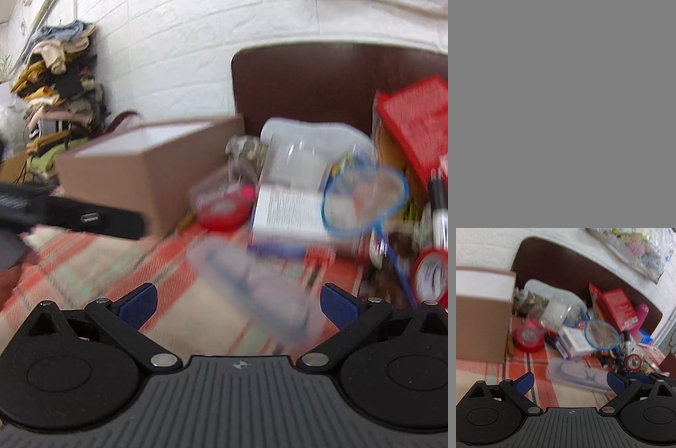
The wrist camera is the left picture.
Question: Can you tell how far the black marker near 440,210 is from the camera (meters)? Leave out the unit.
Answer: 0.153

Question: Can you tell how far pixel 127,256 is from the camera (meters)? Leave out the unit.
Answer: 0.323

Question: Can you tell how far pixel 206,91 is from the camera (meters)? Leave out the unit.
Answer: 0.504

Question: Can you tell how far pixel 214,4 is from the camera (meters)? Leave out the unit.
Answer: 0.381

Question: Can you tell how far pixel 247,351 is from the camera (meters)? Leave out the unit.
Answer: 0.182

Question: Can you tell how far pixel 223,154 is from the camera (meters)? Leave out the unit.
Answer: 0.430

